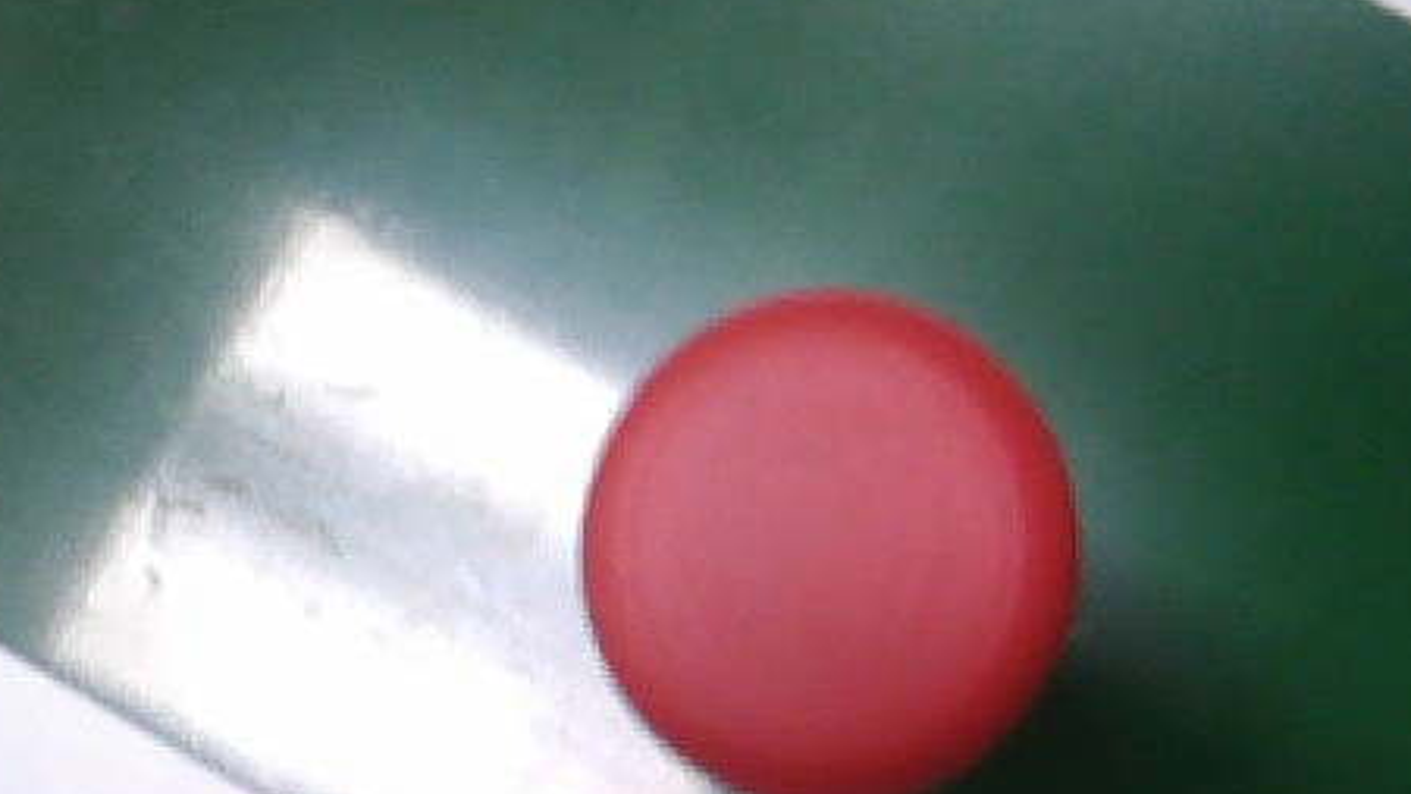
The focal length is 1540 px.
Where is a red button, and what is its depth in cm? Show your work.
Position in the image: (832, 525)
Endpoints: (702, 766), (962, 333)
Size in pixels = √((962 − 702)² + (766 − 333)²) = 505 px
True size ≈ 3.3 cm
Distance = focal length × true size ÷ size in pixels = 1540 × 3.3 ÷ 505 = 10.1 cm
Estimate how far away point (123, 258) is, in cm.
20.0
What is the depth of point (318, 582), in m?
0.195
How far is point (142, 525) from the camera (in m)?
0.197
